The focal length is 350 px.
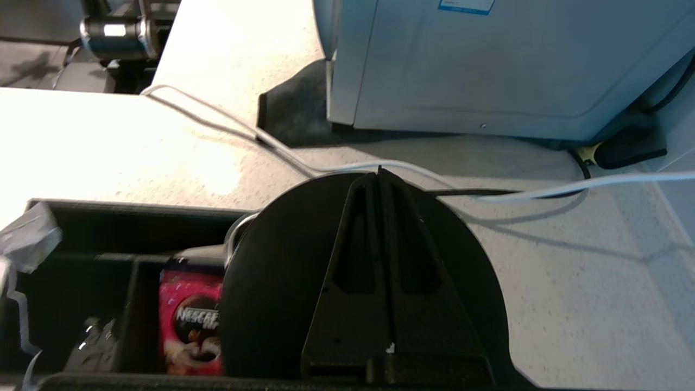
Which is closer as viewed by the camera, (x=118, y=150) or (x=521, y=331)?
(x=521, y=331)

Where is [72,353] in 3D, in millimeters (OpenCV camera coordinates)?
(-221, 126, 276)

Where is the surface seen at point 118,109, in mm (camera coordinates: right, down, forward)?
(-277, -102, 416)

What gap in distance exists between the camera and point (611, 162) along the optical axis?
1.375 feet

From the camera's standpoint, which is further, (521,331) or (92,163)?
(92,163)

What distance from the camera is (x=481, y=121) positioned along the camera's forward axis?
0.403 metres

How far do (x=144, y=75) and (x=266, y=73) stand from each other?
1.057 m

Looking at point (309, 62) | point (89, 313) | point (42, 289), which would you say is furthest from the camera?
point (309, 62)

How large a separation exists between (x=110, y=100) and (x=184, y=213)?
26.6 cm

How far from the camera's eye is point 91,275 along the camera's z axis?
25.5cm

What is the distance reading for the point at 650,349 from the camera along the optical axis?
1.116ft

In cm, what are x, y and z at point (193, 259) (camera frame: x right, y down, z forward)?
(-11.6, 4.8, 26.1)

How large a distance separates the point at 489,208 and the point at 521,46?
172 mm

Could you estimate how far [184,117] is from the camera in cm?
42.2

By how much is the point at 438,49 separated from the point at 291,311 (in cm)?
27.9

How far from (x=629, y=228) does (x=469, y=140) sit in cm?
21.1

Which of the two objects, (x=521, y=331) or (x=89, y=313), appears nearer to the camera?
(x=89, y=313)

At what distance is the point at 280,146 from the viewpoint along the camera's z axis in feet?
1.285

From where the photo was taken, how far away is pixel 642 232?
0.395 m

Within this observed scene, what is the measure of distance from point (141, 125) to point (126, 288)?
220mm

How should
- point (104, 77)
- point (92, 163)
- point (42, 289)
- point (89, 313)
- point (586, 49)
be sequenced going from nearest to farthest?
point (42, 289) < point (89, 313) < point (586, 49) < point (92, 163) < point (104, 77)

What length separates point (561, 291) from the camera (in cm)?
36.0

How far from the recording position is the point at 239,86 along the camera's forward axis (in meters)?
0.456
